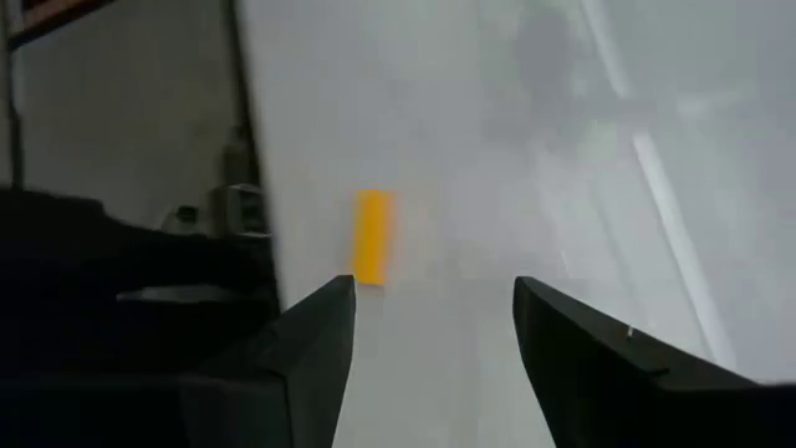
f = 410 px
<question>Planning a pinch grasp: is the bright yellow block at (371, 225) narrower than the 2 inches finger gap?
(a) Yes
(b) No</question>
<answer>a</answer>
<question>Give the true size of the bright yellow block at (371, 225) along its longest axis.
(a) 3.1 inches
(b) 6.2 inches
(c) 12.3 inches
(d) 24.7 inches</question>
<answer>a</answer>
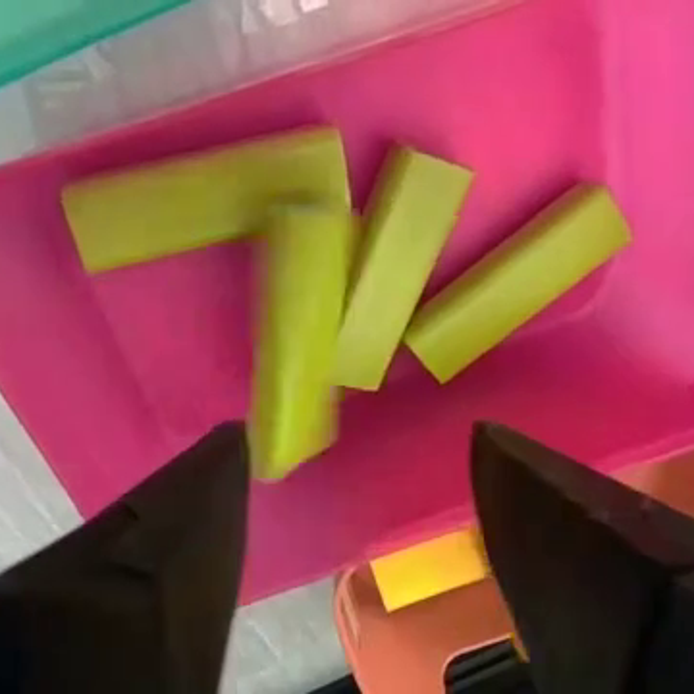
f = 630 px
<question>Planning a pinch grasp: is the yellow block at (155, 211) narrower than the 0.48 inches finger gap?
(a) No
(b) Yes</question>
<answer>a</answer>
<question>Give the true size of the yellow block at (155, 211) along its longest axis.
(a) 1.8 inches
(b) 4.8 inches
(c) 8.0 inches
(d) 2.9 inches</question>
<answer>d</answer>
